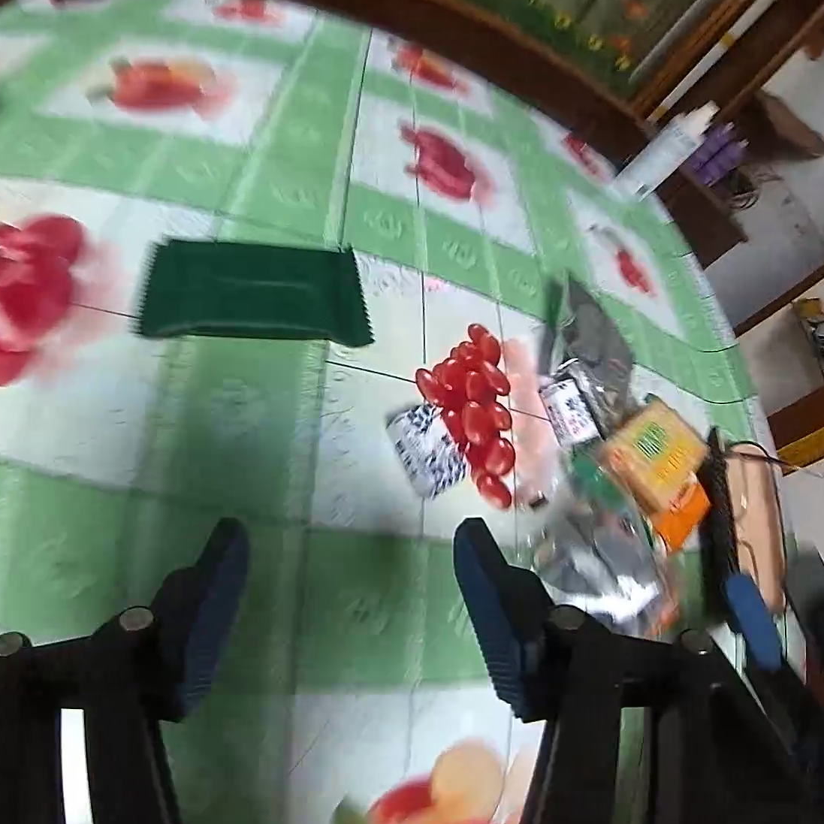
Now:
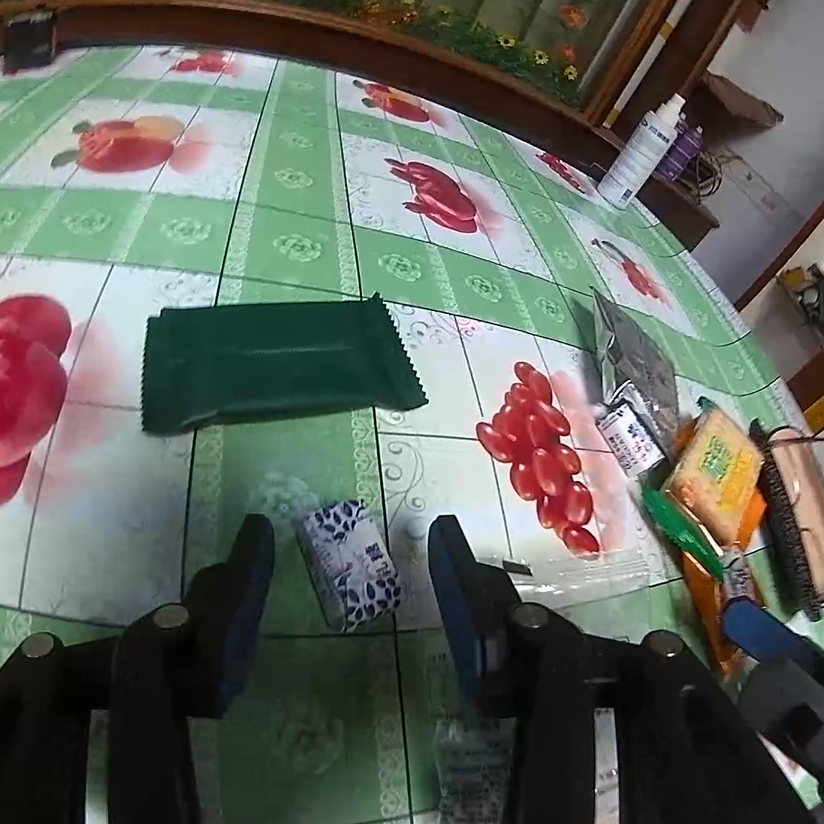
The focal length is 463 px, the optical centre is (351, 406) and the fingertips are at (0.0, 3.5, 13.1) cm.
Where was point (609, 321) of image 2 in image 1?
[574, 301]
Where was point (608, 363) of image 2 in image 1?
[562, 339]
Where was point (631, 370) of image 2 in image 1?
[583, 350]
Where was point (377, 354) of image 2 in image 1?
[339, 297]
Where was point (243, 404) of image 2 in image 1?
[215, 322]
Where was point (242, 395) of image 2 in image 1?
[216, 315]
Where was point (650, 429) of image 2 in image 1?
[591, 407]
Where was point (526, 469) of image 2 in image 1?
[455, 415]
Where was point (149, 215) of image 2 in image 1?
[169, 156]
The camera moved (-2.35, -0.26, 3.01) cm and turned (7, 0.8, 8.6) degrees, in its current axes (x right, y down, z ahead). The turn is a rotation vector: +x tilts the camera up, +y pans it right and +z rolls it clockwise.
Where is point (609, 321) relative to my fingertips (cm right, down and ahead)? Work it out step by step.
In image 1: (574, 301)
Lens distortion: too large to triangulate
Depth by eye ~ 22.6 cm
Right of the camera ~ 14.4 cm
Down from the camera ~ -4.8 cm
From the fingertips = (right, down, depth) - fingertips = (14.4, -4.8, 22.6) - (0.0, 3.5, 13.1) = (14.4, -8.3, 9.5) cm
Between the fingers? no
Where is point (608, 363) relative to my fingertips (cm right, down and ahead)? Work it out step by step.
In image 1: (562, 339)
Lens distortion: too large to triangulate
Depth by eye ~ 20.8 cm
Right of the camera ~ 13.0 cm
Down from the camera ~ -2.2 cm
From the fingertips = (right, down, depth) - fingertips = (13.0, -2.2, 20.8) - (0.0, 3.5, 13.1) = (13.0, -5.7, 7.7) cm
Between the fingers? no
